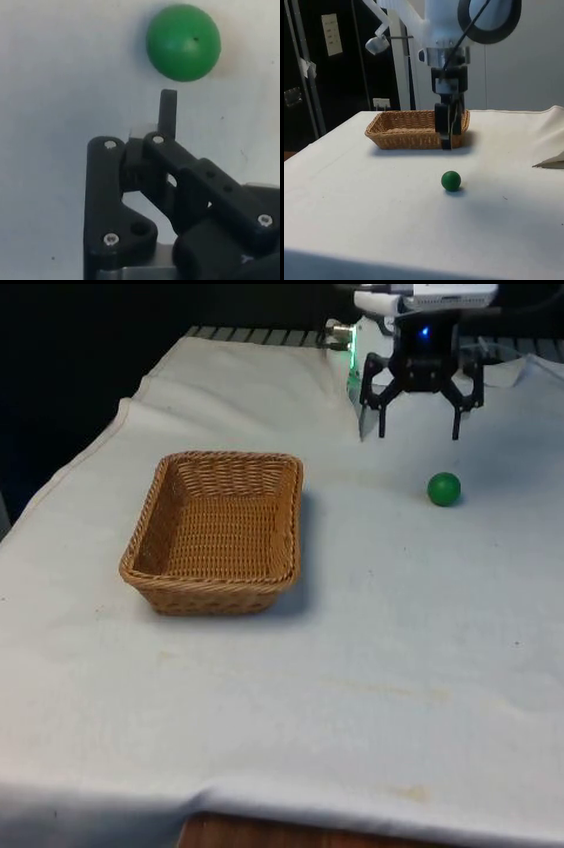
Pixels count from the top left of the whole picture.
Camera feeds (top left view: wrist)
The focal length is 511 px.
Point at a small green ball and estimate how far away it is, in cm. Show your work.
Position in the image: (183, 41)
Edge pixels: (183, 4), (183, 81)
Span in pixels = 81 - 4 = 77 px
Actual span ~ 4.2 cm
Distance = focal length * actual span / span in pixels = 511 * 4.2 / 77 = 27.9 cm
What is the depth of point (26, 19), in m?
0.315
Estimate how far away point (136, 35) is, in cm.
32.0
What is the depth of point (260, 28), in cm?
31.7
